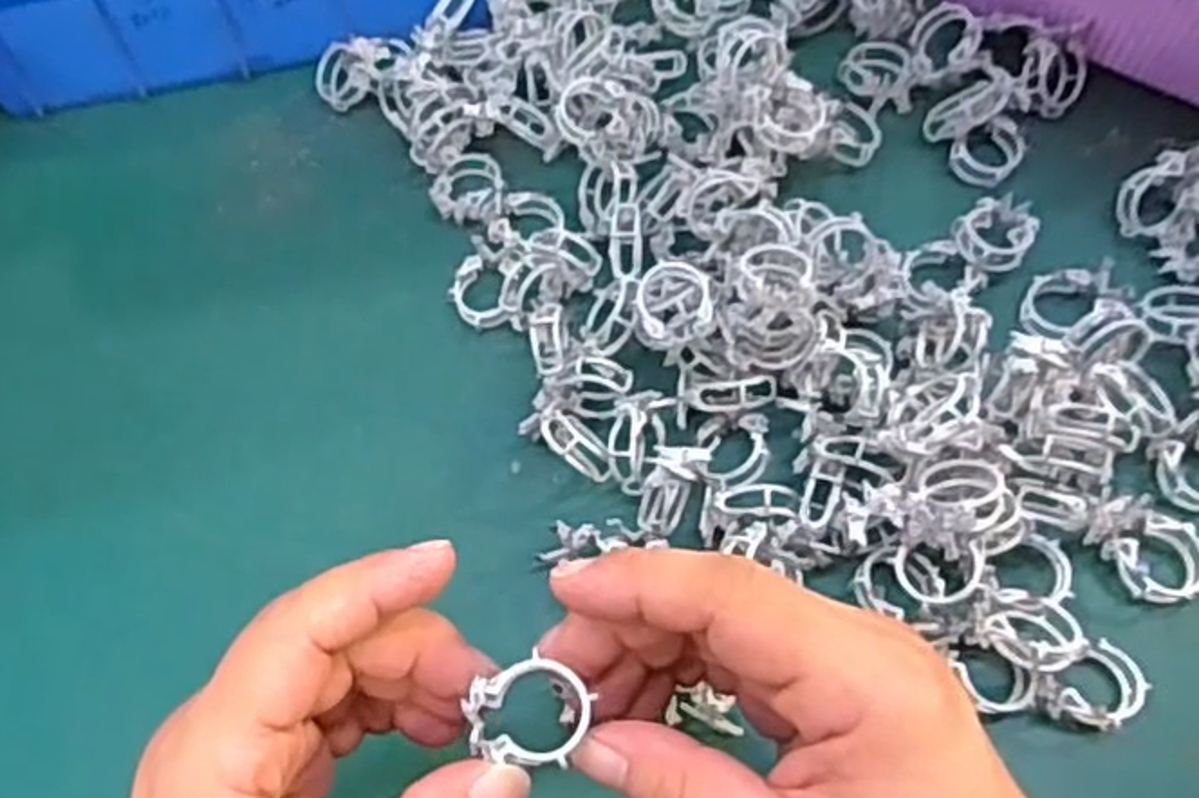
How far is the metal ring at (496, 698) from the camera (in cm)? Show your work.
Endpoints: (461, 711), (594, 711)
Physical size ~ 3.1 cm
Size in the image = 594 - 461 = 133 px
Focal length ~ 1060 px
Distance from the camera = focal length * physical size / size in the image = 1060 * 3.1 / 133 = 24.7 cm
